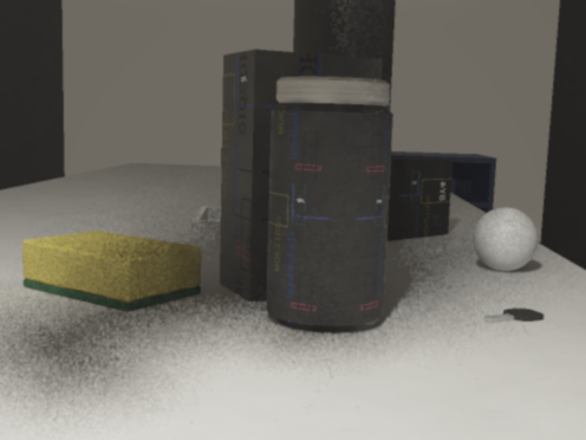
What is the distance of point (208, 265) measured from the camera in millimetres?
655

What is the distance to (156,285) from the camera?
1.668ft

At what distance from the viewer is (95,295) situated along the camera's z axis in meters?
0.51

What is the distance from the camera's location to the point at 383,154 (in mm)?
451

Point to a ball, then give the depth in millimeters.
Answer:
(505, 239), 643 millimeters

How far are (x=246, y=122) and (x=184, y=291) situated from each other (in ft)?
0.42

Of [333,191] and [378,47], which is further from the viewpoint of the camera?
[378,47]

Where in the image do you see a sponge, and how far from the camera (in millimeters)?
(112,269), 493 millimeters

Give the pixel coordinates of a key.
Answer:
(516,315)

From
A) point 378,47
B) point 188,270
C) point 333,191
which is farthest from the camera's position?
point 378,47

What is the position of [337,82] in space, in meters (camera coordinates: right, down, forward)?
(0.026, -0.080, 0.433)

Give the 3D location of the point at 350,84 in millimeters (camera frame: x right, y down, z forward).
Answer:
(33, -78, 434)

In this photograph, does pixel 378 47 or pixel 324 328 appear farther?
pixel 378 47

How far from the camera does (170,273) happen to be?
519 millimetres

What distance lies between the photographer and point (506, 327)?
0.48 metres

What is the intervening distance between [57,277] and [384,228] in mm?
234

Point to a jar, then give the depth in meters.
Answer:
[329, 202], 0.439 meters

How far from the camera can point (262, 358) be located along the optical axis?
0.40 metres

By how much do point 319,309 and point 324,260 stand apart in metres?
0.03

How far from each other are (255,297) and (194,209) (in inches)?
21.08

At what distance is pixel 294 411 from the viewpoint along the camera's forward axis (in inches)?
13.04
